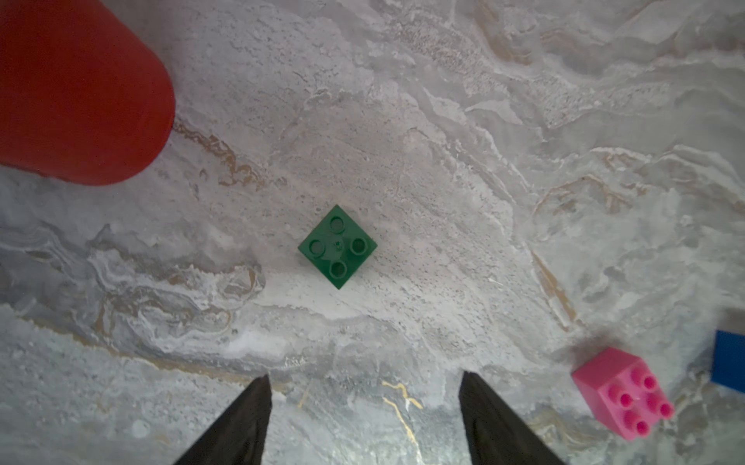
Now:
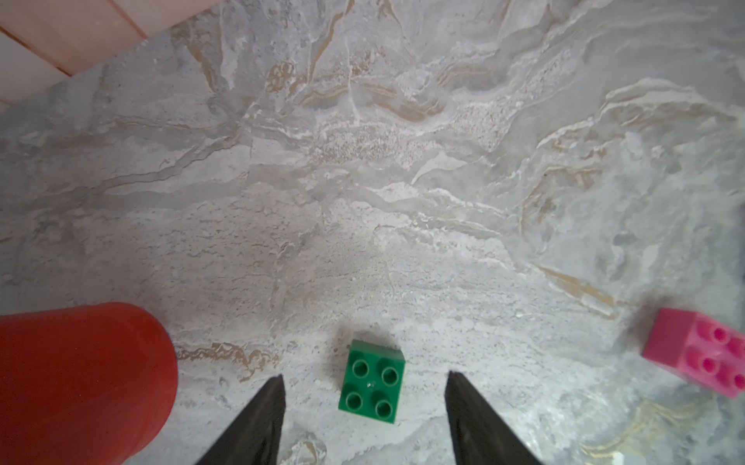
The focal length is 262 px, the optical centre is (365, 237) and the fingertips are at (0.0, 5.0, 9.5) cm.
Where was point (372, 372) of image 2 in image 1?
[344, 235]
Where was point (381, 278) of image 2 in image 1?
[392, 174]
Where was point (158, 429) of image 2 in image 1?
[123, 178]
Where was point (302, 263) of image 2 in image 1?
[329, 116]
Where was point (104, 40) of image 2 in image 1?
out of view
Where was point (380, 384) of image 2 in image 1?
[347, 247]
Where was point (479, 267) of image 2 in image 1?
[481, 219]
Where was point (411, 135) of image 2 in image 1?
[489, 67]
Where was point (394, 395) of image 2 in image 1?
[354, 263]
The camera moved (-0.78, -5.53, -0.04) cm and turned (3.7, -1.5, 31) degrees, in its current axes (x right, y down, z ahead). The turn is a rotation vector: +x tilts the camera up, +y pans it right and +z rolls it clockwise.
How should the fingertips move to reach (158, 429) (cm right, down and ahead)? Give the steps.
In image 1: (123, 178)
Lens distortion: small, but non-square pixels can throw off triangulation
Depth by eye ≈ 15.5 cm
Right of the camera ≈ -12.3 cm
Down from the camera ≈ 10.7 cm
From the fingertips = (right, down, depth) - fingertips = (-12.3, 10.7, 15.5) - (0.0, 5.0, 9.5) = (-12.3, 5.7, 6.0) cm
Would closing now pinch that exact spot? no
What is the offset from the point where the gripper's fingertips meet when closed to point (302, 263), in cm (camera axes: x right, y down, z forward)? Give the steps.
In image 1: (329, 116)
Lens distortion: small, but non-square pixels can throw off triangulation
Depth by eye ≈ 16.8 cm
Right of the camera ≈ -4.1 cm
Down from the camera ≈ 1.5 cm
From the fingertips = (right, down, depth) - fingertips = (-4.1, 1.5, 16.8) - (0.0, 5.0, 9.5) = (-4.1, -3.5, 7.3) cm
Would closing now pinch that exact spot? no
